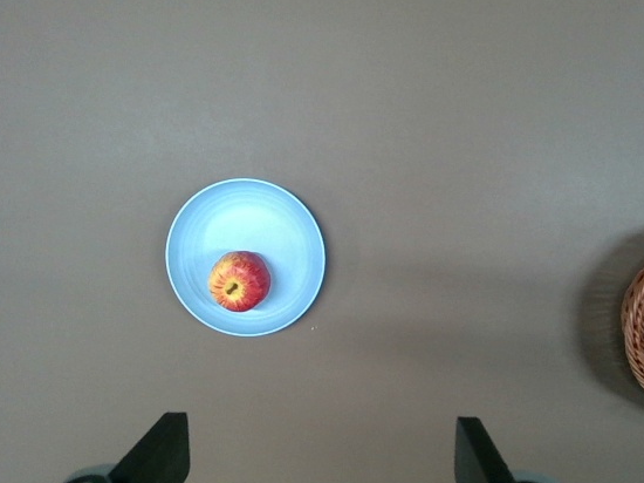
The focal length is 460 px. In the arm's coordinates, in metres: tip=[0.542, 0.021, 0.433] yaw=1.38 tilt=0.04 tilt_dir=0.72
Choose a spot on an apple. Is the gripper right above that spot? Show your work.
Apple: pixel (239, 277)
Spot straight below the gripper: (334, 282)
Error right in the image: about -0.110 m
Error up in the image: about 0.016 m
Image right, in the arm's axes = (cos(yaw), sin(yaw)) = (cos(1.38), sin(1.38)) = (0.190, 0.982)
Image up, in the arm's axes = (-sin(yaw), cos(yaw)) = (-0.982, 0.190)
Move = error right * image right + error up * image up = -0.110 * (0.190, 0.982) + 0.016 * (-0.982, 0.190) = (-0.037, -0.105) m
New position = tip + move = (0.542, 0.021) + (-0.037, -0.105) = (0.505, -0.084) m
Distance to move = sqrt((-0.037)^2 + (-0.105)^2) = 0.111 m
Lined up (within 0.02 m)? 0.111 >= 0.02, so no
